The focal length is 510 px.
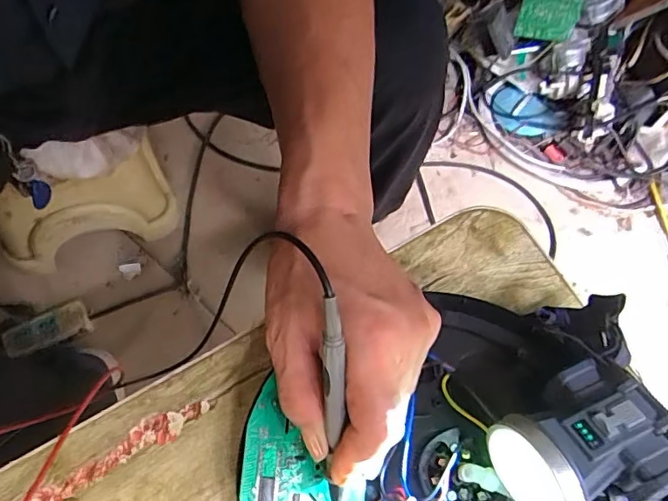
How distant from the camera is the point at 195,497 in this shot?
0.303 m

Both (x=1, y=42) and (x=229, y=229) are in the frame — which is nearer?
(x=1, y=42)

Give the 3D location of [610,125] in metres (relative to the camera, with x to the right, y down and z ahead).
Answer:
(0.495, -0.218, 1.003)

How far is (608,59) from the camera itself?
0.967 meters

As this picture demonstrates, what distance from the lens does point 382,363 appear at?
0.226 meters

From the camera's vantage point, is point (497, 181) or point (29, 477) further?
point (497, 181)

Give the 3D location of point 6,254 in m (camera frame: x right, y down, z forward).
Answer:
(-0.533, 0.008, 0.781)

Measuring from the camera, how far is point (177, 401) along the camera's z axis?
325 mm

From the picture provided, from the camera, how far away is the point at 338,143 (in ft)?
0.959

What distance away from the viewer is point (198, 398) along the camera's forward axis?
32.8cm

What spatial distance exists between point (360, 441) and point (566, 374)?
0.128 m

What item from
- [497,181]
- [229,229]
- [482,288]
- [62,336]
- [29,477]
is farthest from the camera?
[497,181]

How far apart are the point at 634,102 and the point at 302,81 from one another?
89.7 centimetres

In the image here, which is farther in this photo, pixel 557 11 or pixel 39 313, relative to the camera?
pixel 557 11

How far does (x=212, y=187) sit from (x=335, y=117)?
67.1cm

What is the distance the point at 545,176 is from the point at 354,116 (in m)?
0.785

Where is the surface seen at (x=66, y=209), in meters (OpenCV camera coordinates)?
(-0.402, -0.059, 0.734)

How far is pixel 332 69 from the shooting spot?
311mm

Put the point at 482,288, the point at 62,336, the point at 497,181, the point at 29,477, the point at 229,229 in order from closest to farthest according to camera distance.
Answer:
the point at 29,477 → the point at 482,288 → the point at 62,336 → the point at 229,229 → the point at 497,181

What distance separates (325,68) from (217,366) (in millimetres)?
202

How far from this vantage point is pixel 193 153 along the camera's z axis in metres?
0.960

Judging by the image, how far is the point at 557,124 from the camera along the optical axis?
3.277 ft

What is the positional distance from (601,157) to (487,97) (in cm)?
23.6
